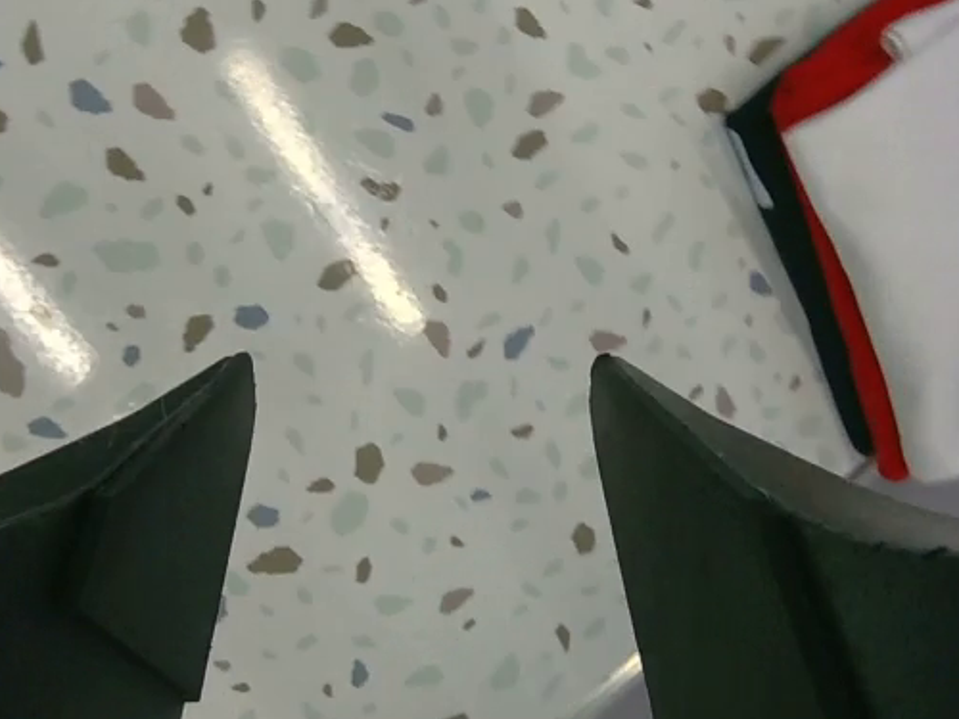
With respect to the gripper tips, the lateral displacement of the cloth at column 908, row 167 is 232 millimeters to the right.
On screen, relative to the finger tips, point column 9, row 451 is lower.
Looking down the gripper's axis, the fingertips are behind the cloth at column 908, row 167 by 191 millimeters.
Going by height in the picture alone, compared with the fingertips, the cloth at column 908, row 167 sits higher.
